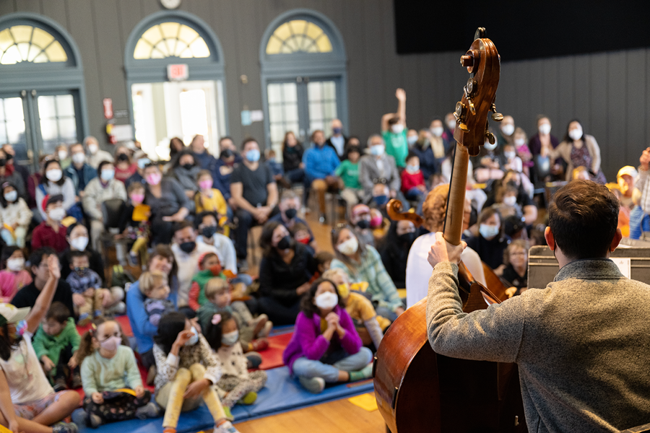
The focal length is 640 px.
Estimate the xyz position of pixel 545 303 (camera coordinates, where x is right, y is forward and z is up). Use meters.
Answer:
(0.48, 1.39, -0.19)

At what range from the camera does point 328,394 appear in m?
4.13

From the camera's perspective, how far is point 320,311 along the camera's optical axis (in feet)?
13.9

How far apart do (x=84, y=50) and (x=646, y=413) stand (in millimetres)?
10692

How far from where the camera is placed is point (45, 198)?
7.12 meters

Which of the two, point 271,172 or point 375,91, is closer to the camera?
point 271,172

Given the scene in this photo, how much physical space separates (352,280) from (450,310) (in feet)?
12.0

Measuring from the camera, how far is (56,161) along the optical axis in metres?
7.28

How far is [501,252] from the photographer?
571cm

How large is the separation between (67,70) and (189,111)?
254 cm

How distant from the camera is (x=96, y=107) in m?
10.6

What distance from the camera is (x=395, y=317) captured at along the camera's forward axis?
4.93m

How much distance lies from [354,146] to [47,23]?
17.6ft

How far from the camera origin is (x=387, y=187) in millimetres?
7926

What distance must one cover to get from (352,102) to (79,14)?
17.3ft

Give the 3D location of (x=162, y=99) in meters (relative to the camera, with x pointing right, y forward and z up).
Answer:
(-3.46, 13.56, 2.47)

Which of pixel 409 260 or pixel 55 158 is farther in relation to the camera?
pixel 55 158

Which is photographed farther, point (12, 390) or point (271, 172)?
point (271, 172)

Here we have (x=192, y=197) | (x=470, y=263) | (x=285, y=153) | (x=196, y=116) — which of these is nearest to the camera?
(x=470, y=263)

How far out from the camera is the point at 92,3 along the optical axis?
10.5m

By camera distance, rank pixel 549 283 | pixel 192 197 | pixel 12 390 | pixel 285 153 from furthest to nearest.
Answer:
pixel 285 153 > pixel 192 197 > pixel 12 390 > pixel 549 283

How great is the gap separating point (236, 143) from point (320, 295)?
26.4ft

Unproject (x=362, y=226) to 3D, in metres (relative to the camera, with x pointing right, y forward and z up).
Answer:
(0.36, 6.07, -0.09)
